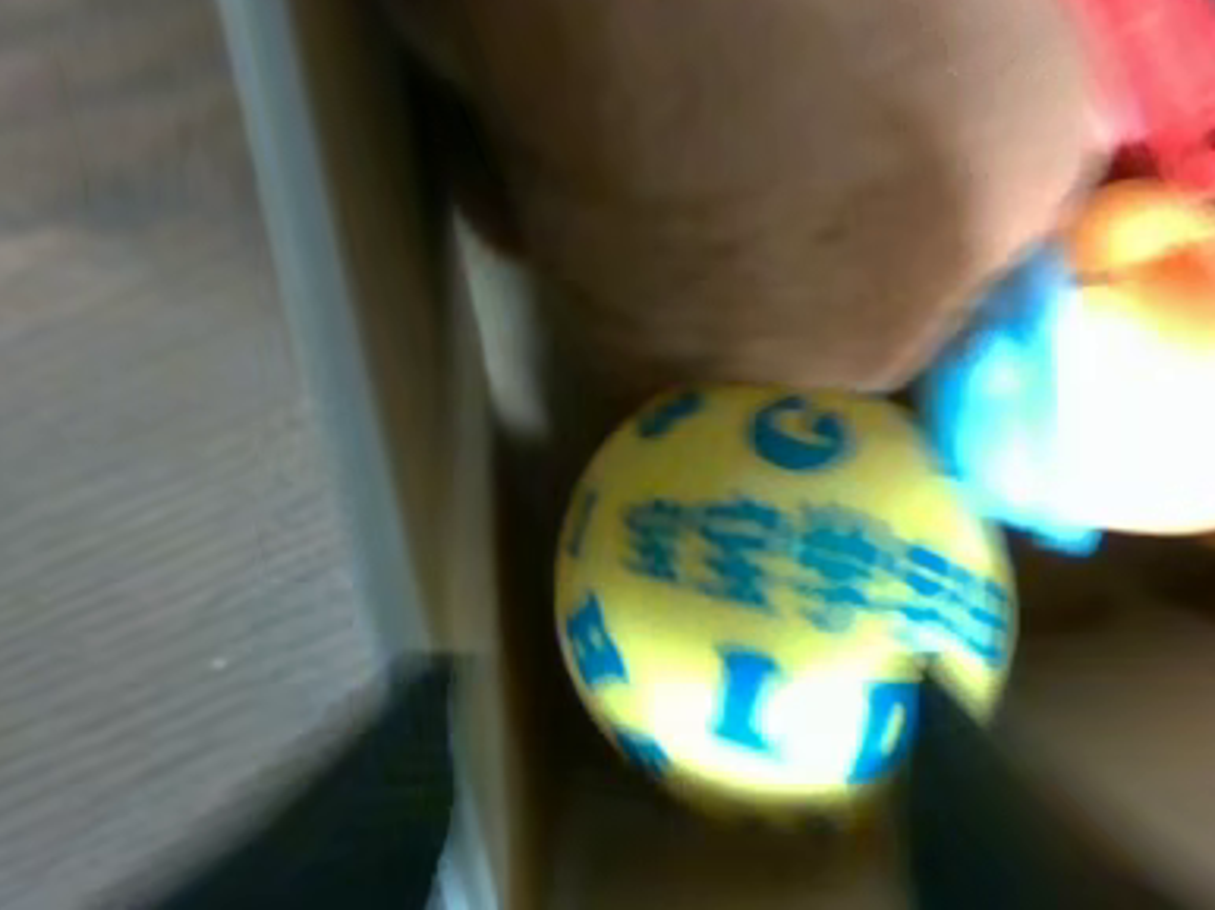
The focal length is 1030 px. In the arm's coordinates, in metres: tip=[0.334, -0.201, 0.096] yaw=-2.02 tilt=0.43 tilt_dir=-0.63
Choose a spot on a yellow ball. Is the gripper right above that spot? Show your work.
Yellow ball: pixel (785, 574)
Going straight down, the gripper lands at: (634, 613)
Offset right in the image ≈ 0.017 m
Offset up in the image ≈ 0.006 m
Image right, in the arm's axes = (cos(yaw), sin(yaw)) = (cos(-2.02), sin(-2.02)) = (-0.434, -0.901)
Image up, in the arm's axes = (-sin(yaw), cos(yaw)) = (0.901, -0.434)
Move = offset right * image right + offset up * image up = 0.017 * (-0.434, -0.901) + 0.006 * (0.901, -0.434) = (-0.002, -0.018) m
Goal = tip + move = (0.334, -0.201) + (-0.002, -0.018) = (0.332, -0.219) m
Distance to move = sqrt((-0.002)^2 + (-0.018)^2) = 0.018 m
Lined up (within 0.02 m)? 0.018 < 0.02, so yes
